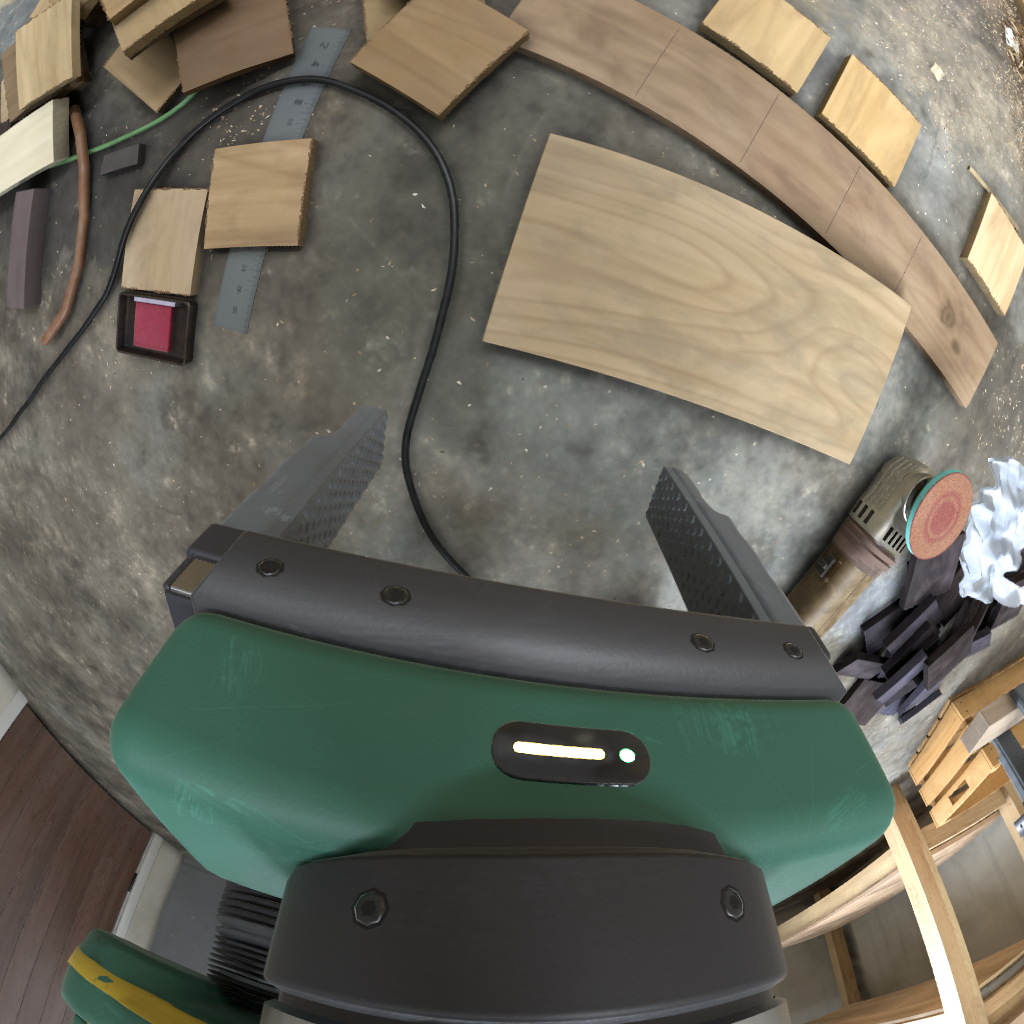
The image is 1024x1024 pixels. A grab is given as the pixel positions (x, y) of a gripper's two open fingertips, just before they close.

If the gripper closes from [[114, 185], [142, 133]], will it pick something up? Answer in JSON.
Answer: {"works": true}

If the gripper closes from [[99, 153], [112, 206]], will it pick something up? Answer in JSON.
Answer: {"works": false, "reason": "slips"}

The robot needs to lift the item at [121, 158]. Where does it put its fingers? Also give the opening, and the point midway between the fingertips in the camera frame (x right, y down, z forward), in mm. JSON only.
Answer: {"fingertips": [[122, 180], [127, 140]], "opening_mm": 45, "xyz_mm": [-391, -355, 264]}

